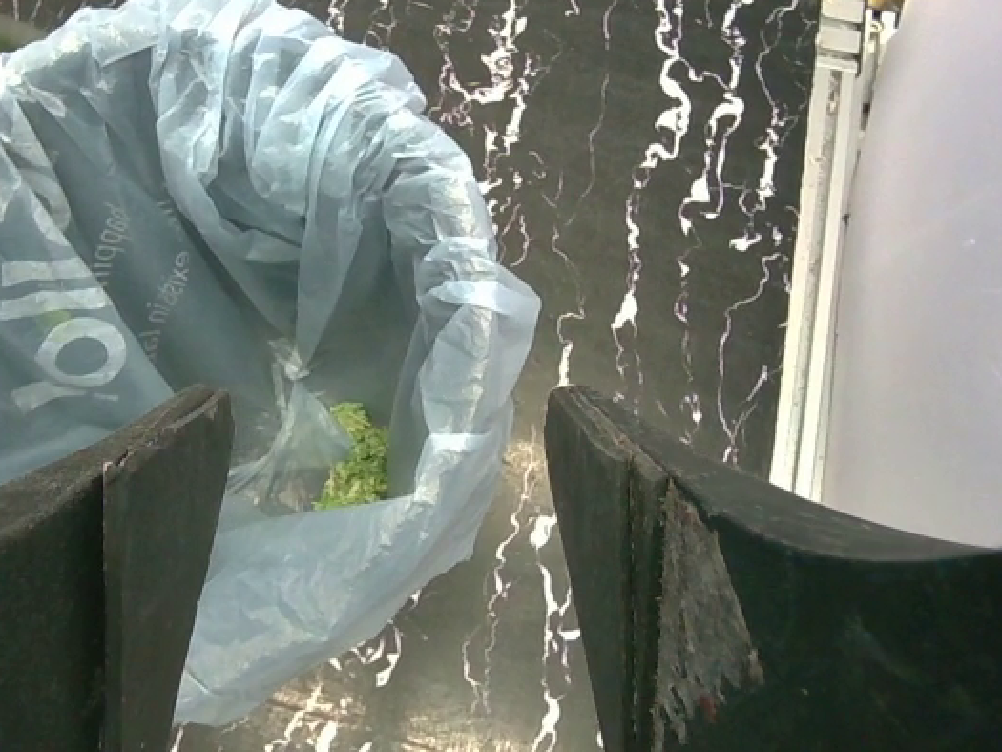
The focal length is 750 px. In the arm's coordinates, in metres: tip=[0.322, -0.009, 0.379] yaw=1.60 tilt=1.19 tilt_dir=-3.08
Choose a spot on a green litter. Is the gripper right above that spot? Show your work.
Green litter: at (357, 481)
Where the gripper would land: (420, 498)
Error right in the picture ~ -0.040 m
Error up in the picture ~ 0.009 m
Picture right, in the arm's axes = (cos(yaw), sin(yaw)) = (cos(1.60), sin(1.60)) = (-0.029, 1.000)
Picture up, in the arm's axes = (-sin(yaw), cos(yaw)) = (-1.000, -0.029)
Move = error right * picture right + error up * picture up = -0.040 * (-0.029, 1.000) + 0.009 * (-1.000, -0.029) = (-0.008, -0.040) m
Goal = tip + move = (0.322, -0.009) + (-0.008, -0.040) = (0.314, -0.049) m
Length of the move = sqrt((-0.008)**2 + (-0.040)**2) = 0.041 m
Lined up (within 0.02 m)? 0.041 >= 0.02, so no
